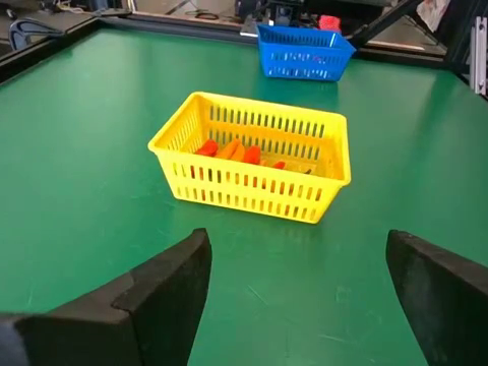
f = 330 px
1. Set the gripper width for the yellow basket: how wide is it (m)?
0.152 m.
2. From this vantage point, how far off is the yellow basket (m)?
0.262 m.
